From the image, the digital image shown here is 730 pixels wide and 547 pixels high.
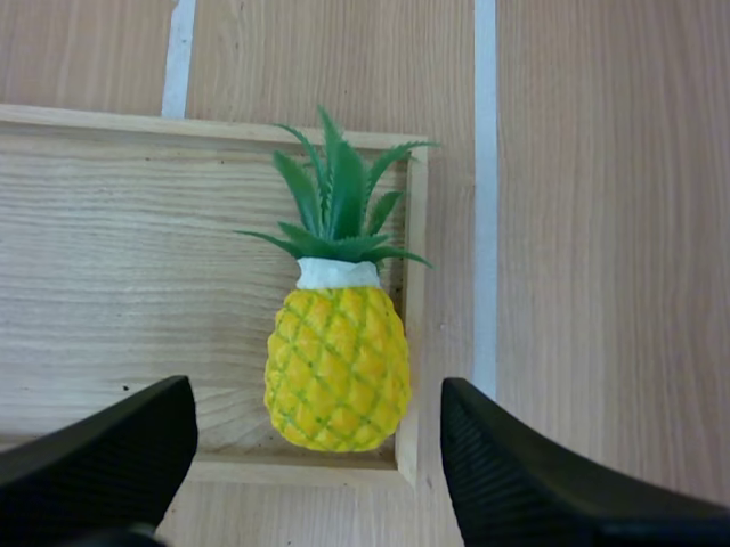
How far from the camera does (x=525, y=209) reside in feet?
0.76

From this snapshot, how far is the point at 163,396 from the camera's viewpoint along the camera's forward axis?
101 mm

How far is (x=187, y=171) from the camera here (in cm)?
21.5

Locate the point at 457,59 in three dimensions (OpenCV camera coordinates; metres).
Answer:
(0.049, -0.119, 0.239)

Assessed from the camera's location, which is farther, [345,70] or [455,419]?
[345,70]

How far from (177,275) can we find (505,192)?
0.559 feet

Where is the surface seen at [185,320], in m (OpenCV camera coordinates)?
(-0.086, 0.020, 0.208)

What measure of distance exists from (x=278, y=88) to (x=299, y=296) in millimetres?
128

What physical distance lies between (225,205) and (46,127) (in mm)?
88

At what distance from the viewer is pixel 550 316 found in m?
0.23

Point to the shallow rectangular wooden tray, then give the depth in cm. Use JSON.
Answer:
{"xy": [138, 262], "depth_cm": 21.0}

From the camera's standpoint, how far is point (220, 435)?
0.20 metres

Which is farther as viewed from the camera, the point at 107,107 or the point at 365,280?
the point at 107,107

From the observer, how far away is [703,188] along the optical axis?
23.8 cm

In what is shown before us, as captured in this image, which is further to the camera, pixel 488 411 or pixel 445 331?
pixel 445 331

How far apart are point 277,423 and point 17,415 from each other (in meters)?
0.13

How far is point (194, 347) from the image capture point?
0.21 meters

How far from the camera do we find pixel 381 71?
236 millimetres
